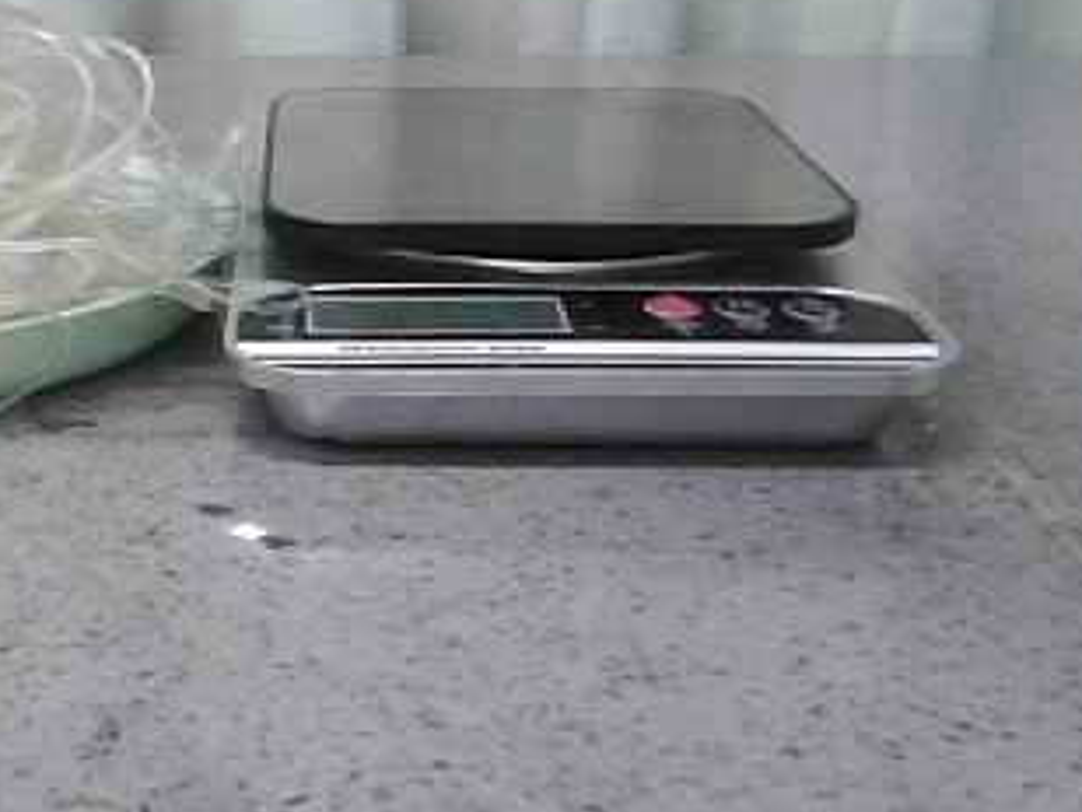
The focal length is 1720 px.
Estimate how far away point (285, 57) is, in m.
0.78
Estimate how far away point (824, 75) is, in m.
0.82
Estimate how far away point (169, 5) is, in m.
0.83
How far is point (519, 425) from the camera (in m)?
0.34
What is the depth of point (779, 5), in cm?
80.7
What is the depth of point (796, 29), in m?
0.81
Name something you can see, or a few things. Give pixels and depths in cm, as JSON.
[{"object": "black silver kitchen scale", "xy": [537, 264], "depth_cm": 37.9}]
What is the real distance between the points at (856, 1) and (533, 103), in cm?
15.6
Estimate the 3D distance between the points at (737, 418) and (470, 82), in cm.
54.3
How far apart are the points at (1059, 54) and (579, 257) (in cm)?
56.4
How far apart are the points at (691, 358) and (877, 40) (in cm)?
53.7
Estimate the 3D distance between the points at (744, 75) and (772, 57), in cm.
1.6
